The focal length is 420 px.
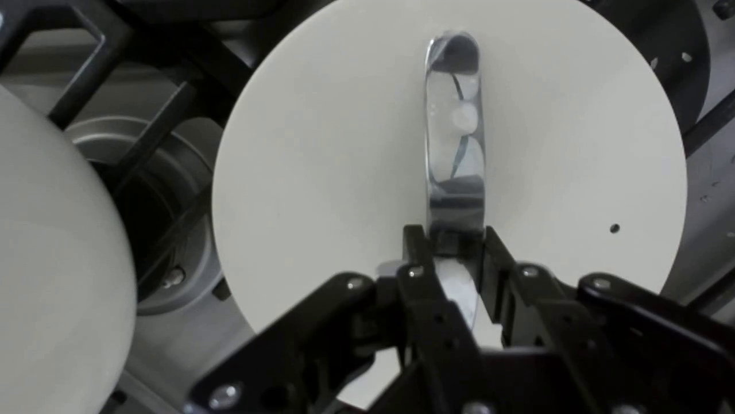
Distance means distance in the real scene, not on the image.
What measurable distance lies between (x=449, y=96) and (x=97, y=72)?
0.149 metres

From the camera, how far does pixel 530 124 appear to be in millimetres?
167

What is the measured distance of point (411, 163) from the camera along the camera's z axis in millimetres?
173

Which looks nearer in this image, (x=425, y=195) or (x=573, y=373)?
(x=573, y=373)

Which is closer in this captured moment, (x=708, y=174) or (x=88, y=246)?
(x=88, y=246)

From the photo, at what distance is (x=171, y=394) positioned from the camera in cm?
30.6

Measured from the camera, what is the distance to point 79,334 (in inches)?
5.48

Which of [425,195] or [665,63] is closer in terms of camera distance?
[425,195]

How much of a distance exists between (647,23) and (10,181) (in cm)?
27.1

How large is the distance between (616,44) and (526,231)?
0.079 metres

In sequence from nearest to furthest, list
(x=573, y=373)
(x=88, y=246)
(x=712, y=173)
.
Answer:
1. (x=573, y=373)
2. (x=88, y=246)
3. (x=712, y=173)

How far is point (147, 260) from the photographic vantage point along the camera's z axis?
0.674 ft

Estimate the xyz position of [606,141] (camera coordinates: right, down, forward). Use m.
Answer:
(0.094, -0.027, 0.169)

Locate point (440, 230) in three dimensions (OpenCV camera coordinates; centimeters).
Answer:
(2.7, 0.9, 16.2)

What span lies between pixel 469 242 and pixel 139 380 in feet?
0.858

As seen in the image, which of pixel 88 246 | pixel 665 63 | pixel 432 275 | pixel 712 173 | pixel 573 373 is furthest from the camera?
pixel 712 173

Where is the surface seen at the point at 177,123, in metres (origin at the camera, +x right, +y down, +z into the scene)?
(-0.086, -0.038, 0.187)

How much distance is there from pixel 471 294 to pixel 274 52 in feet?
0.399

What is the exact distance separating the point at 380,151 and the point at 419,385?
4.15 inches

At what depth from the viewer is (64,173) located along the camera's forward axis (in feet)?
0.488

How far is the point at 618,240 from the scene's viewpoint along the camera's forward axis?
181 millimetres

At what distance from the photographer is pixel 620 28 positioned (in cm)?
20.9

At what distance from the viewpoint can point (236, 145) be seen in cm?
17.4
